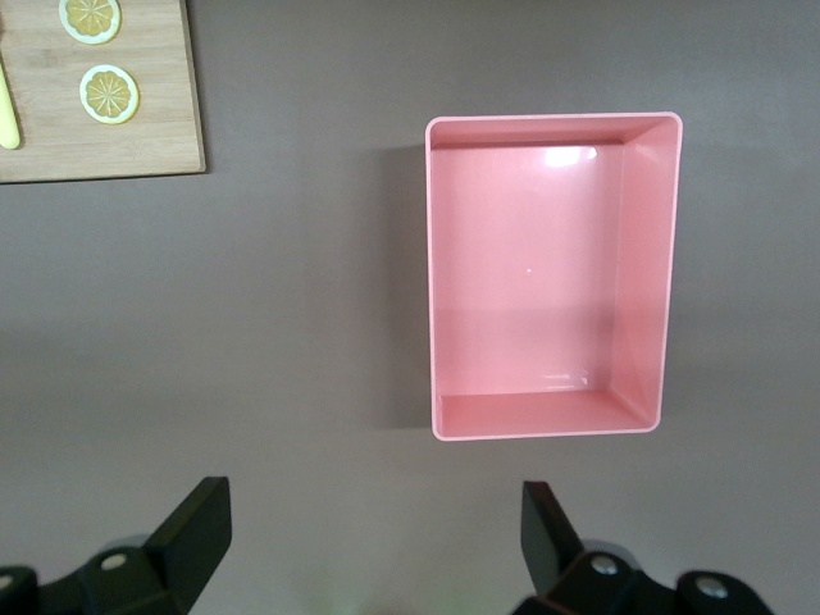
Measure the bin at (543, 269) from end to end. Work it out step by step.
Actual size ~ 32.1 cm
Endpoints: (553, 116), (559, 435)
Apparent size = sqrt((559 - 553)**2 + (435 - 116)**2) = 319 px
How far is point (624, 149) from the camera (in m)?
0.559
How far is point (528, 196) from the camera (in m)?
0.566
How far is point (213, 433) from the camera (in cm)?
61.6
